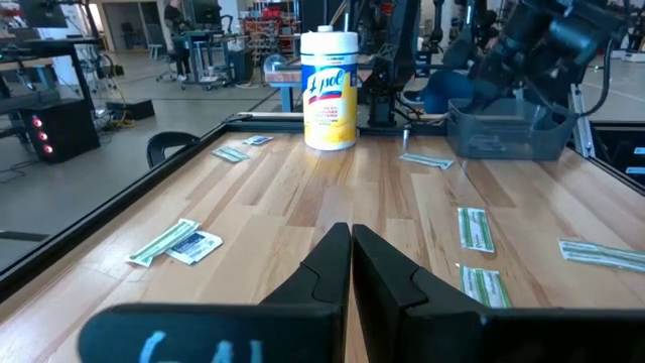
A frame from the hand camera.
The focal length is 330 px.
How much should the claw move across and up or down to aim at the narrow pale greenish strip packet at x=482, y=286?
140 mm right and 142 mm down to line up with the narrow pale greenish strip packet at x=482, y=286.
